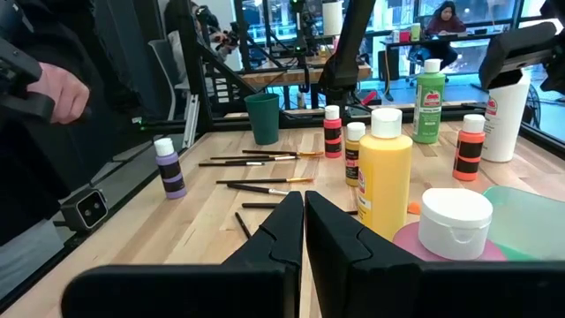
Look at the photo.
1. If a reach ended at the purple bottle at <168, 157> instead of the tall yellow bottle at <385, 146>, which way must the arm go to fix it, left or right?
right
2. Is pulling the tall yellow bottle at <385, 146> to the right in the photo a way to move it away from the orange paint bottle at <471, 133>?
no
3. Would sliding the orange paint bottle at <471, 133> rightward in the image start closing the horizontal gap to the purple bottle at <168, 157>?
no
